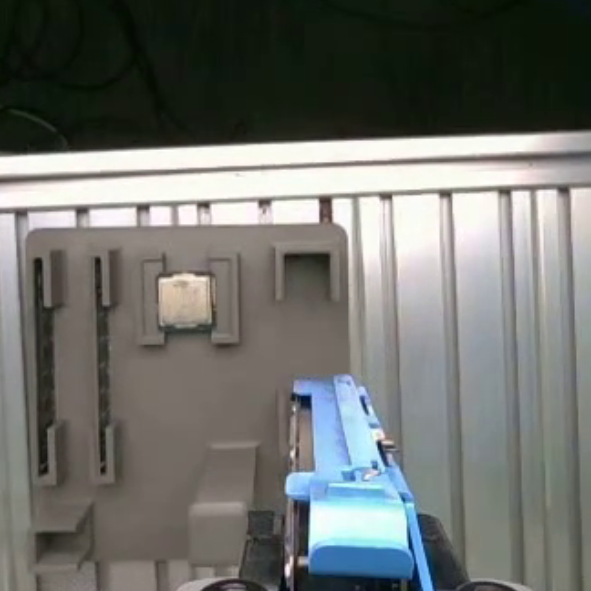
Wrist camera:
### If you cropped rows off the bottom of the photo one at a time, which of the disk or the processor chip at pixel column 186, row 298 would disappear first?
The disk

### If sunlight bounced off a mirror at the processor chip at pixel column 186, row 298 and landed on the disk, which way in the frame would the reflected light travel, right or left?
Right

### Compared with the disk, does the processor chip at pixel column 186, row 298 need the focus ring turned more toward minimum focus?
No

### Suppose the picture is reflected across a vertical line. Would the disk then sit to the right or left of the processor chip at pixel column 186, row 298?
Left

